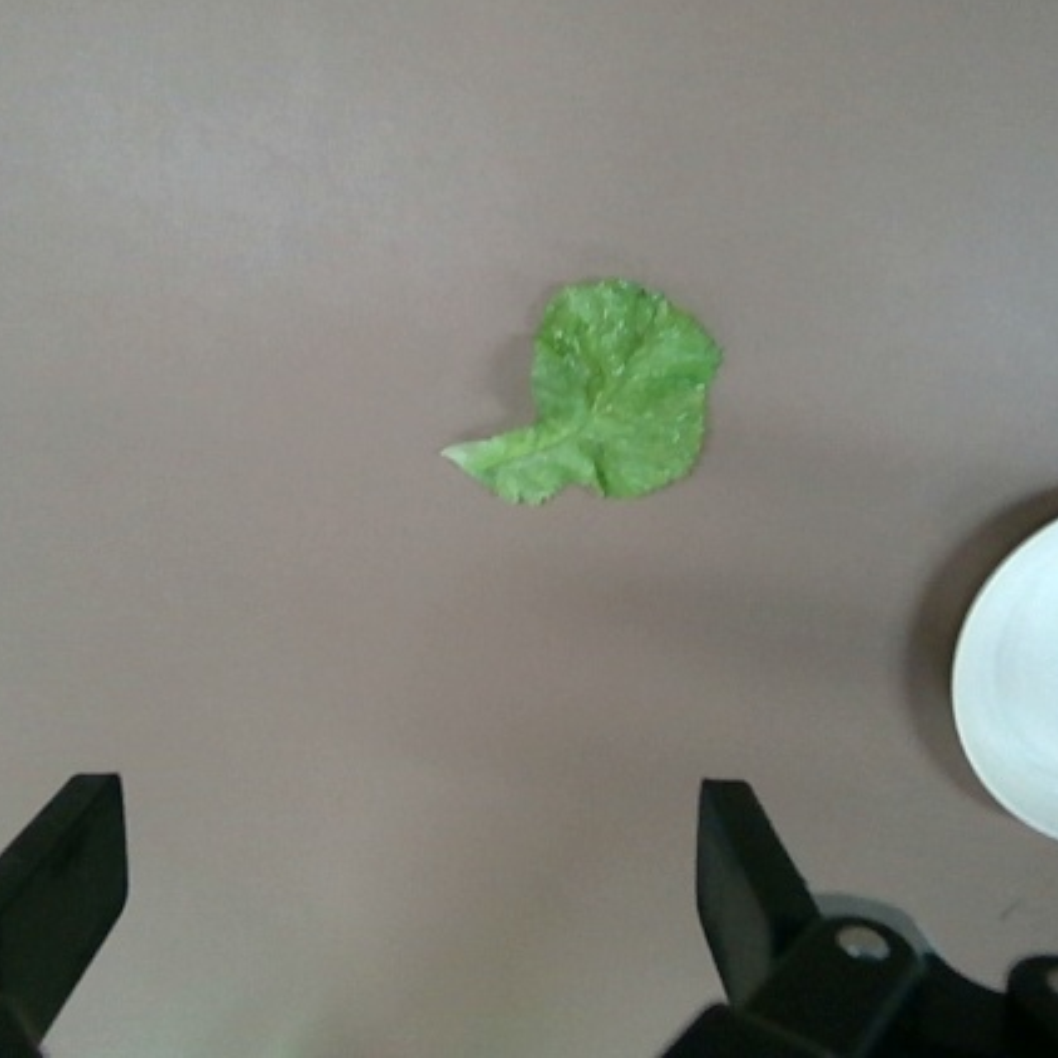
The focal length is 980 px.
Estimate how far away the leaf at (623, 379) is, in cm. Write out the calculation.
True span ≈ 14.3 cm
Edges: (536, 503), (676, 307)
Span in the image = √((676 - 536)² + (503 - 307)²) = 241 px
Depth = focal length × true span / span in the image = 980 × 14.3 / 241 = 58.1 cm
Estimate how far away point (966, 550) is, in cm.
58.8
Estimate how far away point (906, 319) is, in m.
0.57
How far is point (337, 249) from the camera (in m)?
0.58
